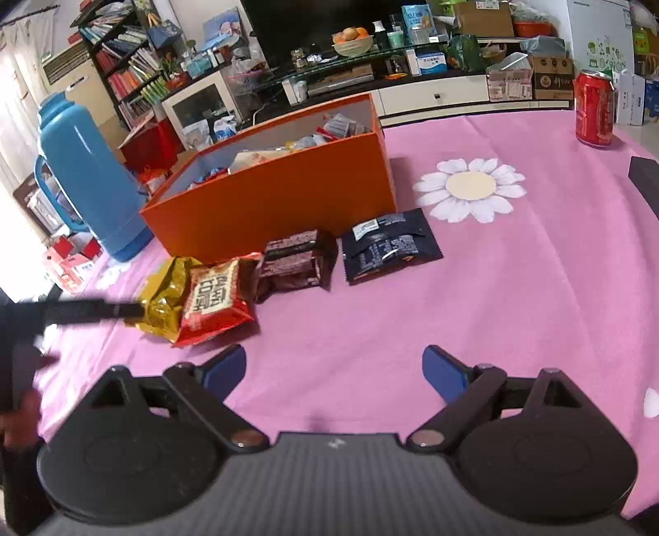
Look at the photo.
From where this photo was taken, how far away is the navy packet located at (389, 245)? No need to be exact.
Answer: 259 mm.
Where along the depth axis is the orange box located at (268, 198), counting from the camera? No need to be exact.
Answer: 282 mm.
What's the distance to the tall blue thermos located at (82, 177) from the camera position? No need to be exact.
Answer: 379 mm.
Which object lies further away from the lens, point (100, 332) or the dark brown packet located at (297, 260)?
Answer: Point (100, 332).
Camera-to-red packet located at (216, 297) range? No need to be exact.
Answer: 263 mm.
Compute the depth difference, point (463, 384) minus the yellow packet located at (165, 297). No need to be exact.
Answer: -183 mm.
